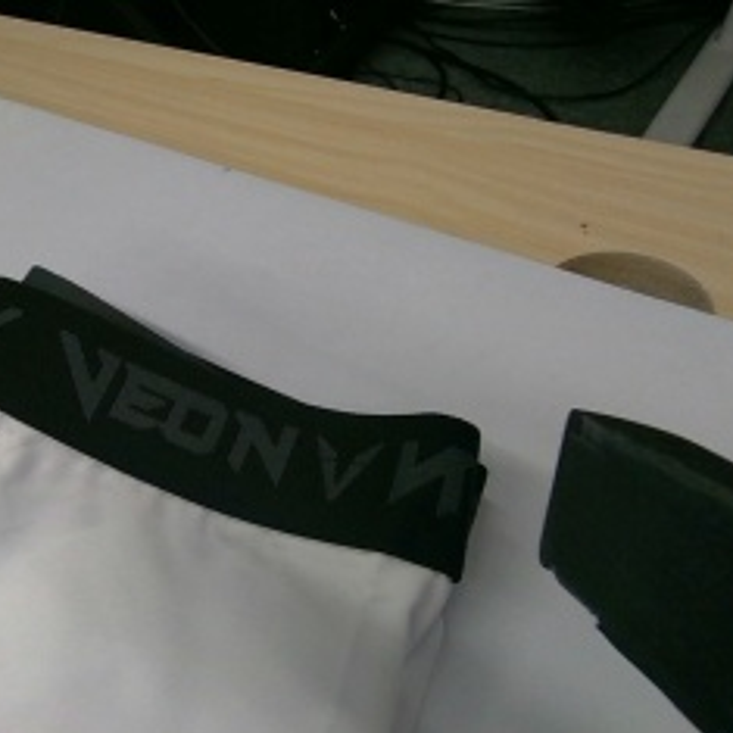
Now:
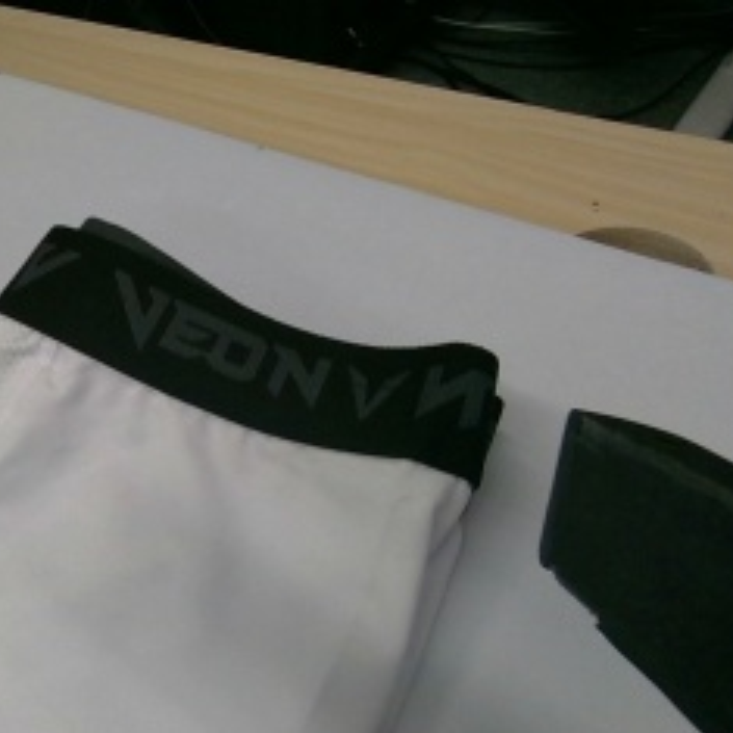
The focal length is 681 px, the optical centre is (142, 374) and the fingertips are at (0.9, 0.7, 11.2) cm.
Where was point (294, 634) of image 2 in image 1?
out of view
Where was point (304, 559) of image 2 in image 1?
[270, 658]
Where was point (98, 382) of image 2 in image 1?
[45, 456]
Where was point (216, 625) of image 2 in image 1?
out of view
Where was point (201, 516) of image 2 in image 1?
[157, 608]
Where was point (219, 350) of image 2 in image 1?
[175, 420]
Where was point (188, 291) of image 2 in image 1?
[140, 352]
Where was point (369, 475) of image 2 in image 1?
[339, 567]
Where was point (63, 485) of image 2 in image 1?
[11, 569]
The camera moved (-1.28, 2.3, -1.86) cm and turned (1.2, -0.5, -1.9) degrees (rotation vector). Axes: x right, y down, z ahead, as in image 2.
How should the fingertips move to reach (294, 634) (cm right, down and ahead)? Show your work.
Match in image 1: out of view, so can't triangulate
Estimated depth ≈ 17.0 cm
Right of the camera = (x - centre x) × depth / focal length = (294 - 142) × 17.0 / 681 = 3.8 cm
Down from the camera = (y - centre y) × depth / focal length = (634 - 374) × 17.0 / 681 = 6.5 cm
Offset = (right, down, depth) - fingertips = (3.8, 6.5, 17.0) - (0.9, 0.7, 11.2) = (2.9, 5.8, 5.8) cm
If I closed now, would that point be between the fingertips? no
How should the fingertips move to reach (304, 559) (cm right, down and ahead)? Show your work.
Match in image 1: (270, 658)
Lens distortion: small
With the camera's turn undone = (270, 658) rotated by (-1.2, 0.5, 1.9) degrees = (268, 680)
Shift in y = 680 - 559 = 121 px
Pixels from centre = 680 - 374 = 306 px
Depth = (focal length × move down - pixels from centre × move ahead) / shift = (681 × 2.3 - 306 × (-1.86)) / 121 = (1566.3 - (-569.16)) / 121 = 2135.46 / 121 = 17.6 cm
Right of the camera = (x - centre x) × depth / focal length = (304 - 142) × 17.6 / 681 = 4.2 cm
Down from the camera = (y - centre y) × depth / focal length = (559 - 374) × 17.6 / 681 = 4.8 cm
Offset = (right, down, depth) - fingertips = (4.2, 4.8, 17.6) - (0.9, 0.7, 11.2) = (3.3, 4.1, 6.4) cm
If I closed now, would that point be between the fingertips? no
